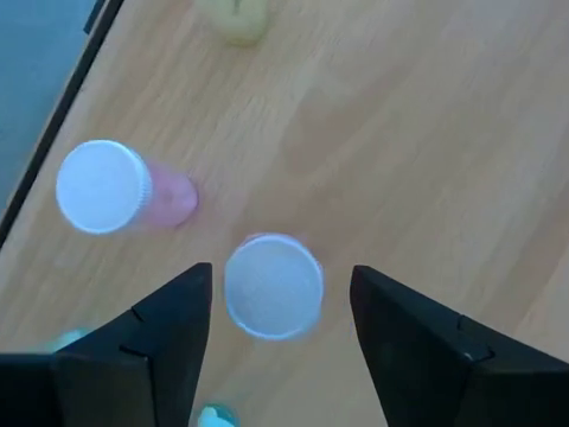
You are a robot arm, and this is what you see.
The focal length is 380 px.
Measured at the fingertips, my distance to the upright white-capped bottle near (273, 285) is 1.3 cm.
